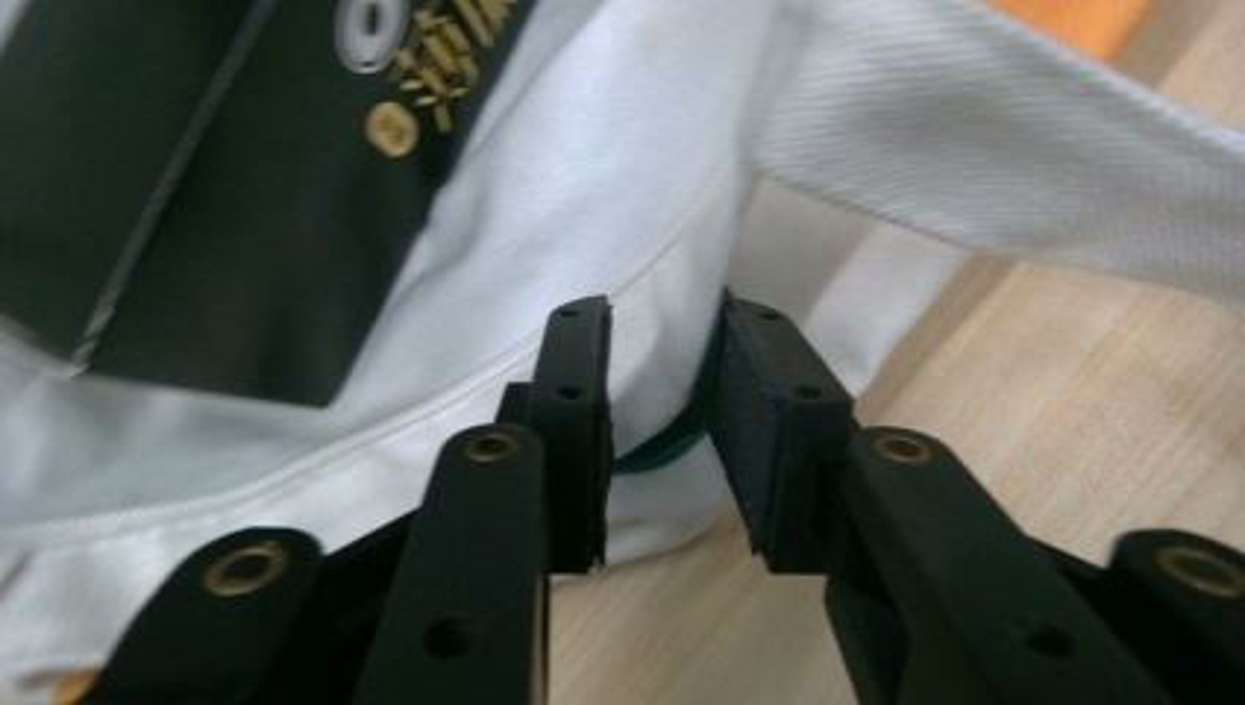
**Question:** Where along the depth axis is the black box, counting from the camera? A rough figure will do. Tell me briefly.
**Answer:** Looks like 90 mm.

